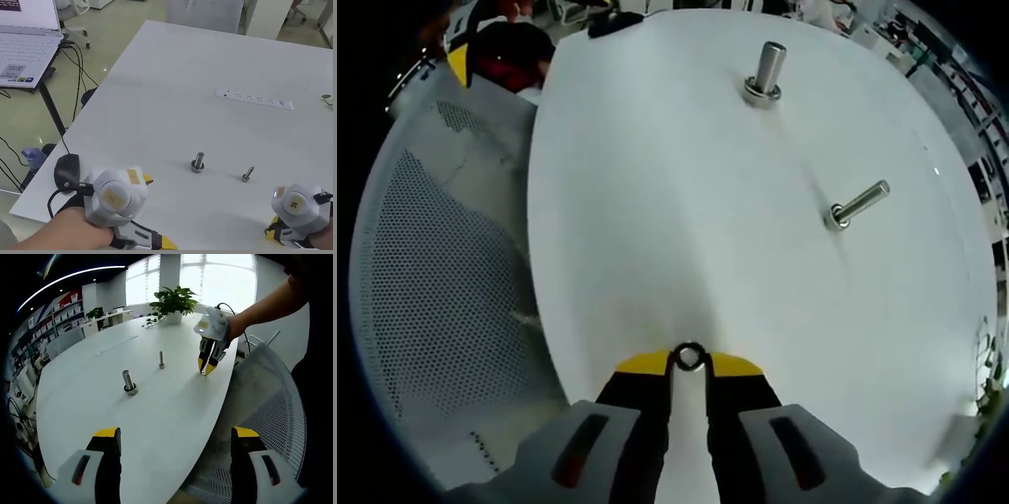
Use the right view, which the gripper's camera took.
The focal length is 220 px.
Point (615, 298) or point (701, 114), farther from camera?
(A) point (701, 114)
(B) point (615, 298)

A

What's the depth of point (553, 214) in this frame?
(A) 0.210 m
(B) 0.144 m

B

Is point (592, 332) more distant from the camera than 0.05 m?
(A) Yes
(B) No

A

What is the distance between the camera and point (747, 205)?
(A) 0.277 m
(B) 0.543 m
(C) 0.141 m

C

